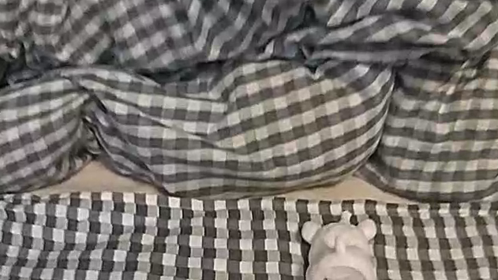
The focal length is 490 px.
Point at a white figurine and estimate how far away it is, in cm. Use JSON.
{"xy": [340, 265], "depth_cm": 31.3}
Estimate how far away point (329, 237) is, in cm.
33.9
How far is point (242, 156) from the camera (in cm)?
38.0
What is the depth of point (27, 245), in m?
0.354
